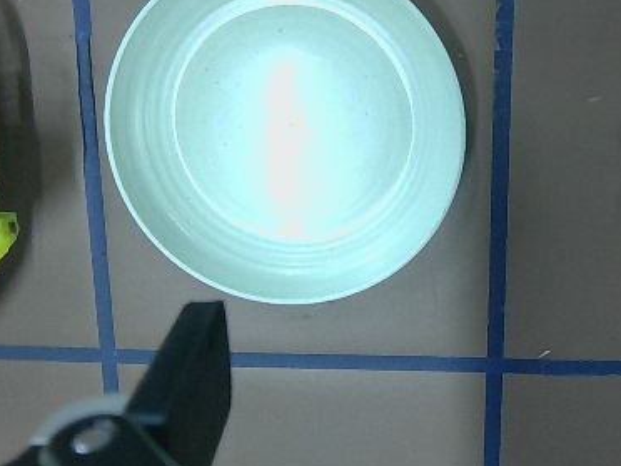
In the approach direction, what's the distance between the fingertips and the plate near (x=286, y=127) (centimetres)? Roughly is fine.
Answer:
28 centimetres
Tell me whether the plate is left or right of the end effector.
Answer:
left
